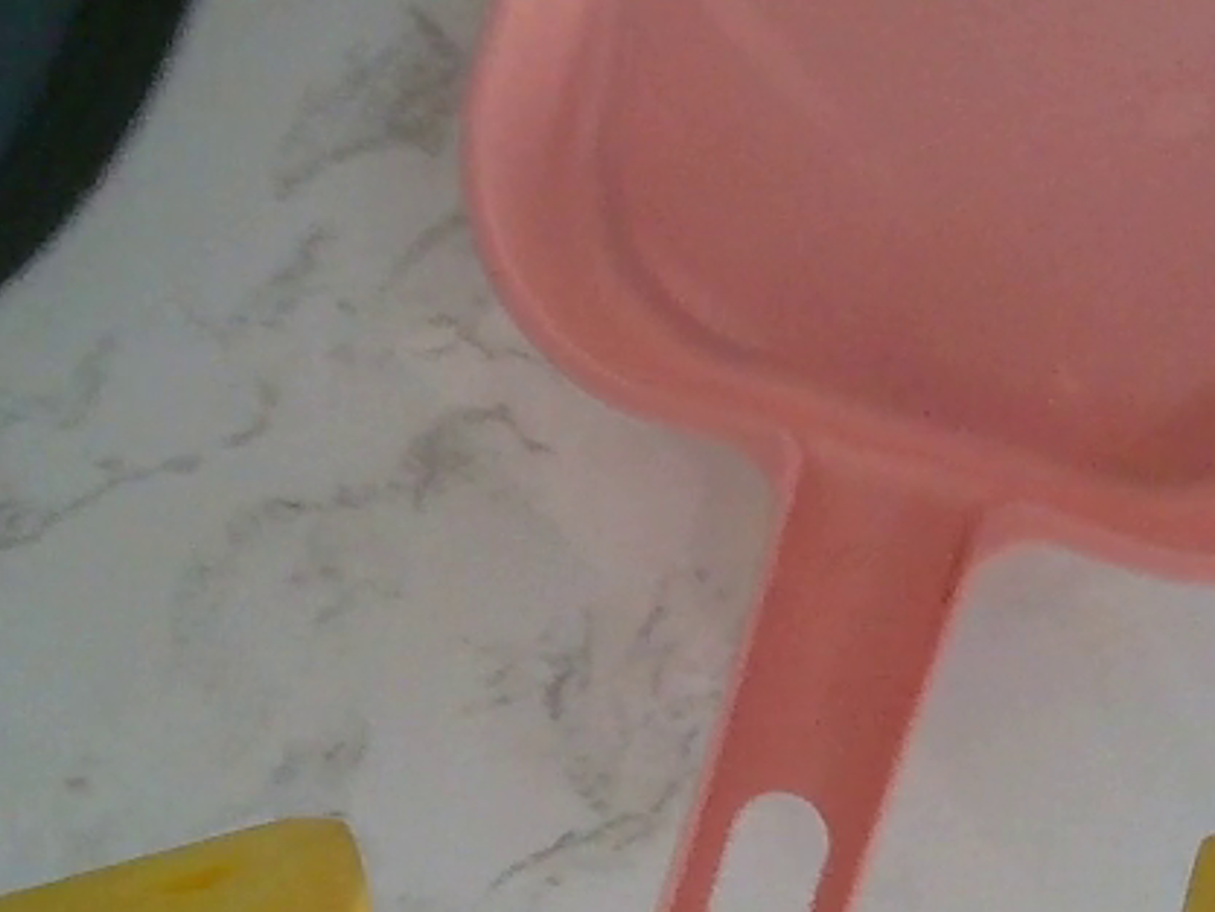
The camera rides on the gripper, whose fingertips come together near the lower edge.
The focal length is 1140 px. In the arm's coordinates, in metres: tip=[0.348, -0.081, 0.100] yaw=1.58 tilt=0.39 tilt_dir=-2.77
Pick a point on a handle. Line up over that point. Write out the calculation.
Handle: at (869, 560)
Spot straight below the gripper: (836, 705)
Gap right in the picture ≈ 0.003 m
Gap up in the picture ≈ 0.018 m
Picture right, in the arm's axes = (cos(yaw), sin(yaw)) = (cos(1.58), sin(1.58)) = (-0.009, 1.000)
Picture up, in the arm's axes = (-sin(yaw), cos(yaw)) = (-1.000, -0.009)
Move = gap right × picture right + gap up × picture up = 0.003 × (-0.009, 1.000) + 0.018 × (-1.000, -0.009) = (-0.018, 0.003) m
New position = tip + move = (0.348, -0.081) + (-0.018, 0.003) = (0.330, -0.078) m
Length of the move = √((-0.018)² + 0.003²) = 0.018 m
Lined up already (within 0.02 m)? 0.018 < 0.02, so yes
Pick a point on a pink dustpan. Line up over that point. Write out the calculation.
Pink dustpan: at (1108, 196)
Spot straight below the gripper: (836, 705)
Gap right in the picture ≈ 0.035 m
Gap up in the picture ≈ 0.068 m
Picture right, in the arm's axes = (cos(yaw), sin(yaw)) = (cos(1.58), sin(1.58)) = (-0.009, 1.000)
Picture up, in the arm's axes = (-sin(yaw), cos(yaw)) = (-1.000, -0.009)
Move = gap right × picture right + gap up × picture up = 0.035 × (-0.009, 1.000) + 0.068 × (-1.000, -0.009) = (-0.068, 0.034) m
New position = tip + move = (0.348, -0.081) + (-0.068, 0.034) = (0.280, -0.047) m
Length of the move = √((-0.068)² + 0.034²) = 0.076 m
Lined up already (within 0.02 m)? 0.076 ≥ 0.02, so no
